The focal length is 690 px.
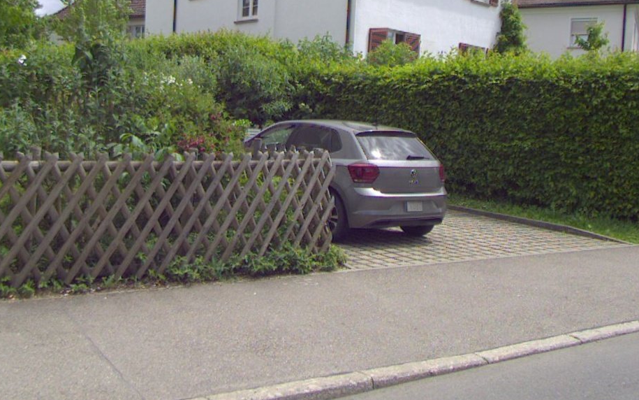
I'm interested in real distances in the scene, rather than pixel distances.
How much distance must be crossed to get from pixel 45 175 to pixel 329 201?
300 cm

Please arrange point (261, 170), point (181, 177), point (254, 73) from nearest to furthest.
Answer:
1. point (181, 177)
2. point (261, 170)
3. point (254, 73)

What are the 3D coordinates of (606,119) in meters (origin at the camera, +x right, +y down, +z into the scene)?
(4.57, -1.28, 11.69)

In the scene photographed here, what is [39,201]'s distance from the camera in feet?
16.6

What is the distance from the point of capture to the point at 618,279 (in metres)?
7.68

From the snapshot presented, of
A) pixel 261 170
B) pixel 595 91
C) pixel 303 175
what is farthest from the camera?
pixel 595 91

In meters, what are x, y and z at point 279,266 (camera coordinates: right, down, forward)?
(-0.40, 0.61, 6.72)

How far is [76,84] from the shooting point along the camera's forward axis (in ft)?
21.1

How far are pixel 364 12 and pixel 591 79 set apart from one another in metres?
10.7

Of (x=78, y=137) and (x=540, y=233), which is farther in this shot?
(x=540, y=233)

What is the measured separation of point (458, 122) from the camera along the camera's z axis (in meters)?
13.3

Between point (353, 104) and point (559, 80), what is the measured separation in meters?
4.70

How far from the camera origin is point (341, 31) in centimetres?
2113

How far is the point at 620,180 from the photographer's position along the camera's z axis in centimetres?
1182

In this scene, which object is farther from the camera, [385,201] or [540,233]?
[540,233]

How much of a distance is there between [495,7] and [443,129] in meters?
14.8

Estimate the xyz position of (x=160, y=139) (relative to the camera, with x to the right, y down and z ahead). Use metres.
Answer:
(-1.59, -0.57, 6.69)

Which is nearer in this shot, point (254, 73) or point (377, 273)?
point (377, 273)

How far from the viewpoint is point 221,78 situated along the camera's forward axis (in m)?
15.8

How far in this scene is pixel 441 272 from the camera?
7.11 meters

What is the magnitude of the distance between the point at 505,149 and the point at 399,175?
499 centimetres

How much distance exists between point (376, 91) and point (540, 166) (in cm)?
378

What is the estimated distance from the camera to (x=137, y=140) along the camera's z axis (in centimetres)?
586
